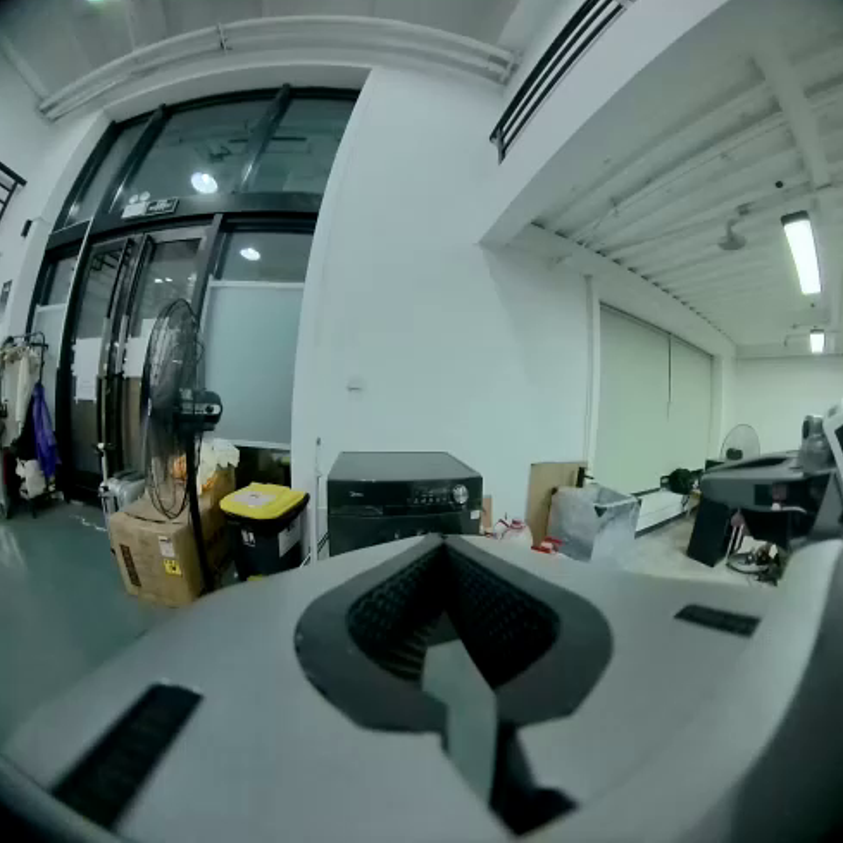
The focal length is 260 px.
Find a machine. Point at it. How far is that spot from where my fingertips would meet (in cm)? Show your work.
Where the fingertips would meet: at (456, 524), depth ~ 11.0 cm
Machine: at (402, 497), depth ~ 90.1 cm
Ahead = object depth - fingertip depth = 90.1 - 11.0 = 79.1 cm
Right of the fingertips ~ -13.9 cm
Down from the fingertips ~ 27.9 cm
Straight-line distance = sqrt(ahead**2 + right**2 + down**2) = sqrt(79.1**2 + (-13.9)**2 + 27.9**2) = 85.0 cm
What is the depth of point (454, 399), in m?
1.759
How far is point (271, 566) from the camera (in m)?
1.153
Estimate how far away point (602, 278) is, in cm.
212.1
